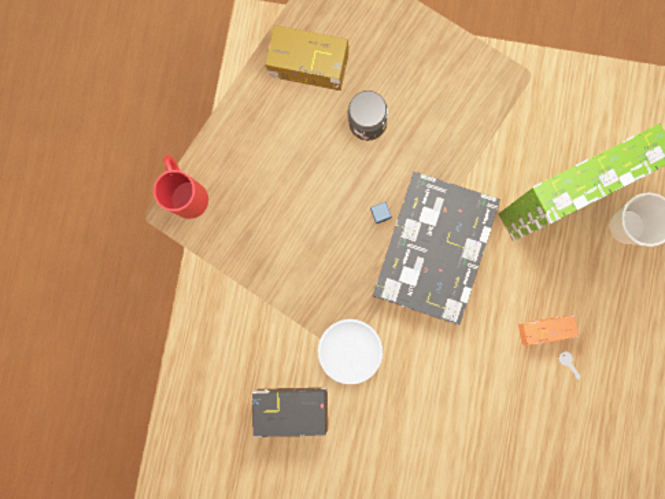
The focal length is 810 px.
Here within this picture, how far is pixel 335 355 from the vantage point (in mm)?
1371

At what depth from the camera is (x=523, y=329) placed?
1.325 meters

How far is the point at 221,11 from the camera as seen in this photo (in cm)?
216.9

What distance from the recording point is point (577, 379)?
135.1 centimetres

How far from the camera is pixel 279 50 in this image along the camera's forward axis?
1344 mm

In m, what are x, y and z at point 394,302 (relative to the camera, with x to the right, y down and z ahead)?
(0.100, 0.086, 1.320)

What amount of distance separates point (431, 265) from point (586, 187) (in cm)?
31.9

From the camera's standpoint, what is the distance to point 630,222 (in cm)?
136.5

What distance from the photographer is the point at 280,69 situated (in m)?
1.351

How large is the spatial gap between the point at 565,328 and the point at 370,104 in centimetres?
47.8

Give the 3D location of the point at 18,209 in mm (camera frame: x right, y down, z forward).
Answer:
(-838, -108, 2156)

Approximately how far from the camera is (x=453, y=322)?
131.3 cm

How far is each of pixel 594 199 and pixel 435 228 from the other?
1.012ft

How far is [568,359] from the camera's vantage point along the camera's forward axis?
4.442 ft

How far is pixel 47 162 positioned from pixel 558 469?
1.522 m

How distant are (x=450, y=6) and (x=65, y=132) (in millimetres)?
1082

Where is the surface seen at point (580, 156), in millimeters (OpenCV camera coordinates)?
(423, -158, 1381)
